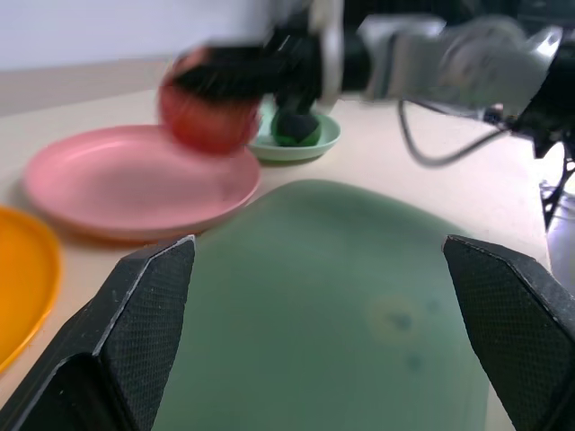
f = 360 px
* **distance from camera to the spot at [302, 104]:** 263 mm
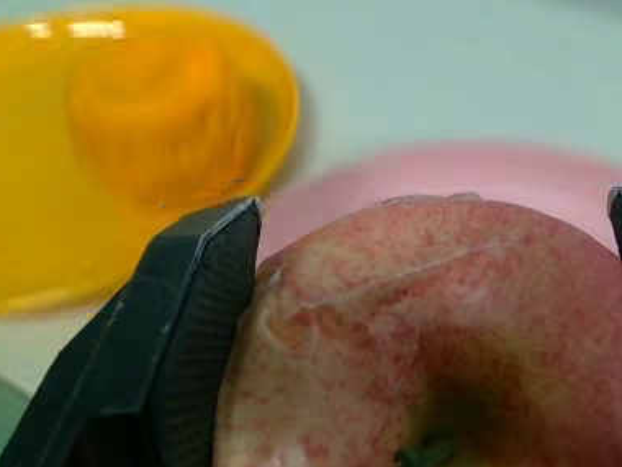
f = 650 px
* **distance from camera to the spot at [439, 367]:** 76 mm
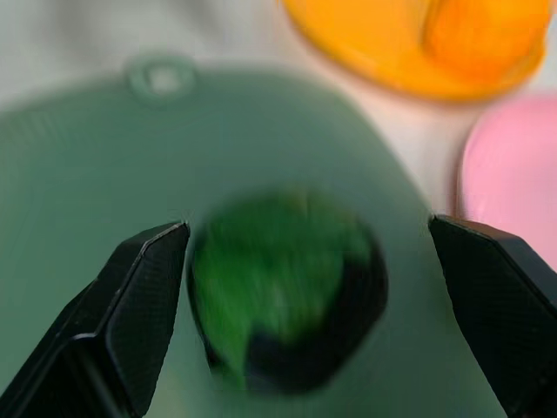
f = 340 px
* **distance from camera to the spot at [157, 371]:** 73 mm
